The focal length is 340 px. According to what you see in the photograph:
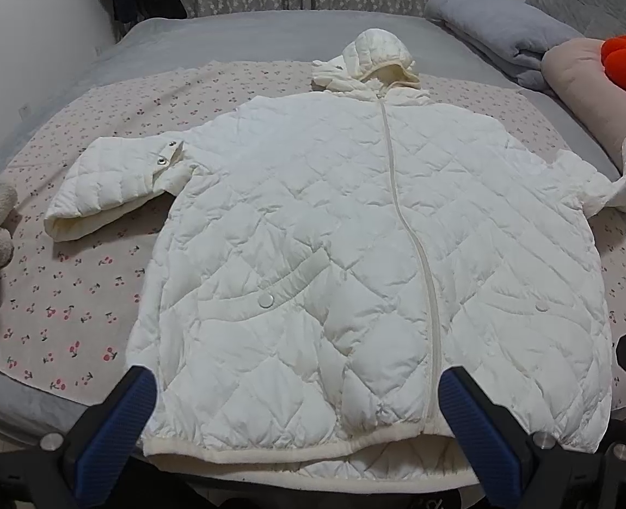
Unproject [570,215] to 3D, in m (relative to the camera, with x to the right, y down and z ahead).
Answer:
(0.352, -0.060, 0.356)

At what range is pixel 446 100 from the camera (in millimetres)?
594

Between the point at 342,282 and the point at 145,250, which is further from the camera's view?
the point at 145,250

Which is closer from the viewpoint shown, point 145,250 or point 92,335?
point 92,335

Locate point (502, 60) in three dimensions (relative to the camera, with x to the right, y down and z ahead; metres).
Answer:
(0.646, -0.667, 0.864)

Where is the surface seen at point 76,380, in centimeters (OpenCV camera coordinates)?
(-21.3, 11.0, 23.1)

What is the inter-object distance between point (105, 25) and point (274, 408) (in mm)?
2487

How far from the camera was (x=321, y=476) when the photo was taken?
0.182 m

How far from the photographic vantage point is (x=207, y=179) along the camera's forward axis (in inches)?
14.09

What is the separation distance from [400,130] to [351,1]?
2.187 metres

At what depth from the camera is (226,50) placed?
31.46 inches

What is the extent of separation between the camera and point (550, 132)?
1.866ft

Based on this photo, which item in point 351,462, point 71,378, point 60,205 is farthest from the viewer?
point 60,205

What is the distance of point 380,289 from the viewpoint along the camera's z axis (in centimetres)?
22.6

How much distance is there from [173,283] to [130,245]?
11.9 cm

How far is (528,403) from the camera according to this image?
7.21 inches

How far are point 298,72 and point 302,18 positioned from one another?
2.282 ft

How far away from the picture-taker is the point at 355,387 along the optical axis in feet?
0.615

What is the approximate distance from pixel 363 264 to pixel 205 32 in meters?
1.185

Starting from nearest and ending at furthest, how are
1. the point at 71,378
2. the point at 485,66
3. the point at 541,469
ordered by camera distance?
1. the point at 541,469
2. the point at 71,378
3. the point at 485,66

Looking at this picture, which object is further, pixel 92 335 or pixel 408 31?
pixel 408 31

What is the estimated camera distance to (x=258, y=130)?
451 mm

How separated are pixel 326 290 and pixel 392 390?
0.095 meters
